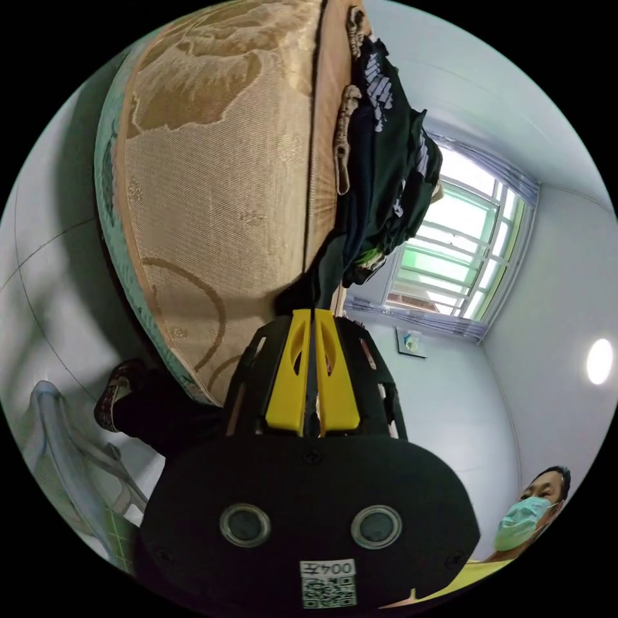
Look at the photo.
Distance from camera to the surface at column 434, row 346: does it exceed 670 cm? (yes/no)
No.
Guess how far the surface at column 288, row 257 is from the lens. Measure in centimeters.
22.6
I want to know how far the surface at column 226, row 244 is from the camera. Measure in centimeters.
17.7
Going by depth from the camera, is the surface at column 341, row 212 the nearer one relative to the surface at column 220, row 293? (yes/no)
No.
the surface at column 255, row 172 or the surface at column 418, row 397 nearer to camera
surface at column 255, row 172
